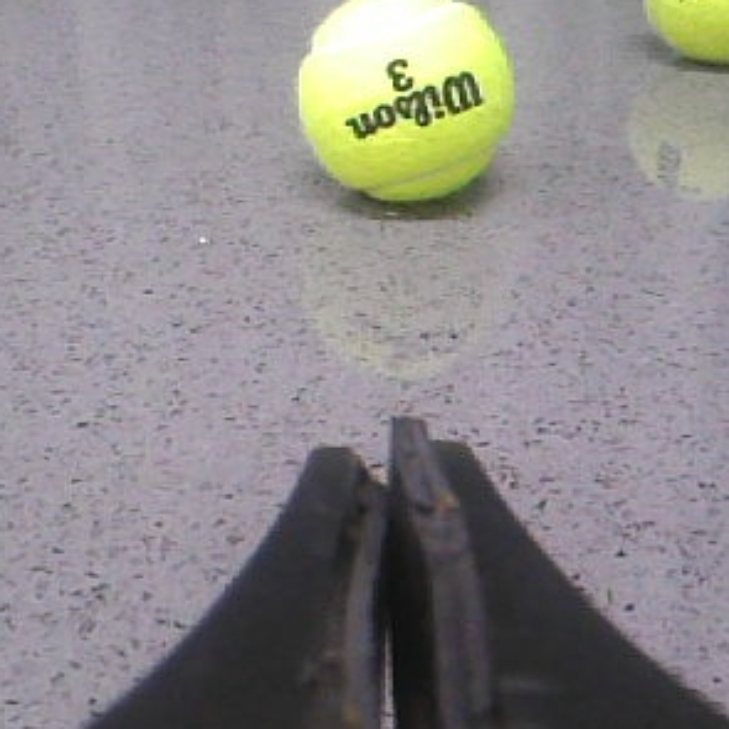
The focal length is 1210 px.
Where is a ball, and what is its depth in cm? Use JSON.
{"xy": [406, 75], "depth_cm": 35.7}
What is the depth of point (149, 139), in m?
0.448
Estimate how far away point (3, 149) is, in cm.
43.6
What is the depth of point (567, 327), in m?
0.318
